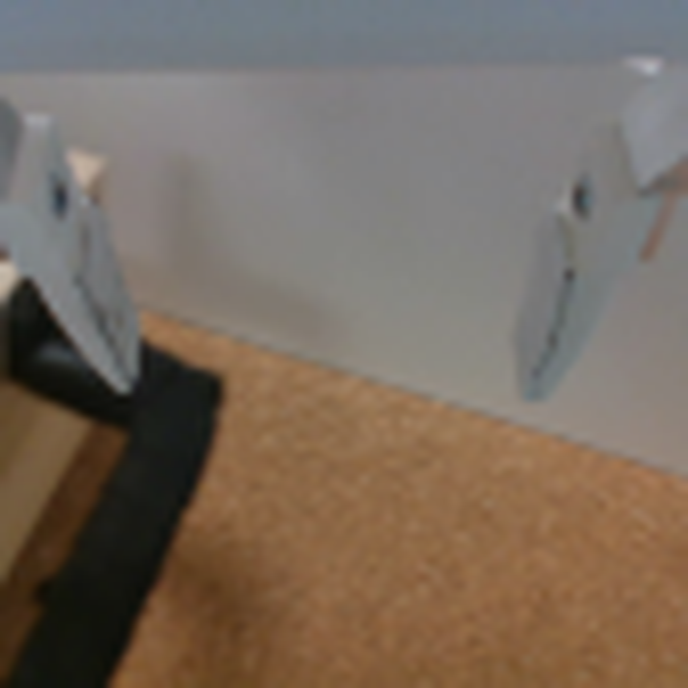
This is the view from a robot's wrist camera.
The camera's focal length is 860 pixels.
Let me know the depth of the surface at x=315, y=659.
Answer:
413 mm.
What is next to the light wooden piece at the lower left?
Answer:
A long black strap-like or handle-like object is next to it.
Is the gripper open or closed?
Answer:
The gripper is open, with its fingers spread well apart.
Estimate the true distance between the surface at x=315, y=659 and the surface at x=577, y=86.
Answer:
289 mm.
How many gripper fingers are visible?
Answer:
Two
